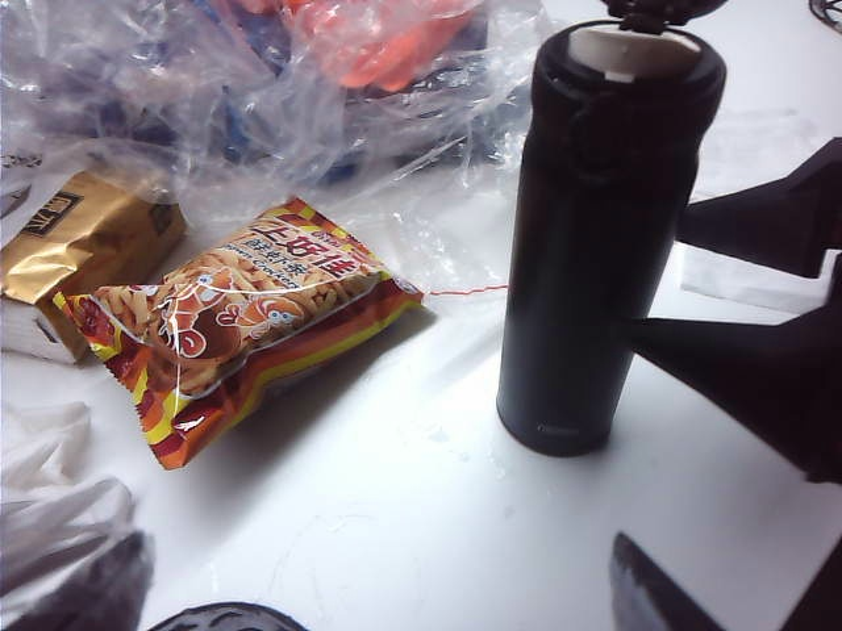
[INFO] the snack bag at (251, 317) ahead of fingertips along the gripper's pointing direction (m): 0.204
[INFO] L/R of the gold packet at (73, 251) w.r.t. gripper: left
[INFO] L/R of the snack bag at (251, 317) w.r.t. gripper: left
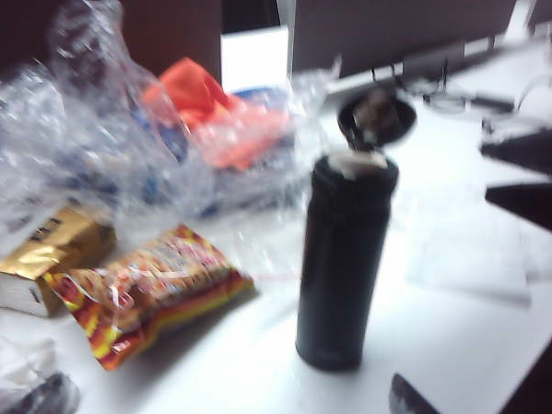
[INFO] the thermos ahead of fingertips along the gripper's pointing direction (m): 0.192
[INFO] L/R of the thermos w.r.t. gripper: right
